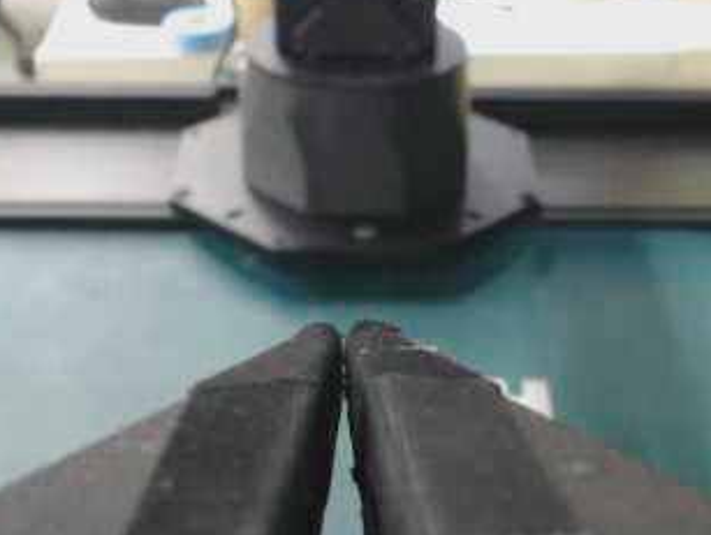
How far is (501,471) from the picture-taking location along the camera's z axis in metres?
0.08

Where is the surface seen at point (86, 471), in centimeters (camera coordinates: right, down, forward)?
(-1.5, 1.1, 8.1)

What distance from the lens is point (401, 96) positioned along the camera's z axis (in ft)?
2.37

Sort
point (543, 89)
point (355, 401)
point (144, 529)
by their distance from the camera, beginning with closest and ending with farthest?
point (144, 529) < point (355, 401) < point (543, 89)

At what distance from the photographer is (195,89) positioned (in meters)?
0.93

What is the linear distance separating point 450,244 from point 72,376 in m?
0.20

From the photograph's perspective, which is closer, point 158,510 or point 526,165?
point 158,510

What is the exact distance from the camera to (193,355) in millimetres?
668

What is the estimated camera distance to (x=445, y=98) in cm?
74.1

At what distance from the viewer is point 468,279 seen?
736mm

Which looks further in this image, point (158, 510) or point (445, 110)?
point (445, 110)

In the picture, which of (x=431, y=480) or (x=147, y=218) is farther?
(x=147, y=218)

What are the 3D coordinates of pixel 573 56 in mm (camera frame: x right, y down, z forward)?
(154, -149, 1068)

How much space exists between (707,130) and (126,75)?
393mm

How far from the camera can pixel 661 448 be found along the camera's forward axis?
61.4 cm

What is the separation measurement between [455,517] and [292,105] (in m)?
0.66

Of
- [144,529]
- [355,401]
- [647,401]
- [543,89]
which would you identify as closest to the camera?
[144,529]

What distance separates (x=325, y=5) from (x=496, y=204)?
0.461 ft

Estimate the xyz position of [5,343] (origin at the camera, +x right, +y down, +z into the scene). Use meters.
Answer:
(-0.158, 0.035, 0.683)

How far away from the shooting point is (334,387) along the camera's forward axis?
12.2 cm

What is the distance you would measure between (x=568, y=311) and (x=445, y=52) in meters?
0.14

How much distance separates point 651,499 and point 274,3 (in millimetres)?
663

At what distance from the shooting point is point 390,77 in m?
0.72
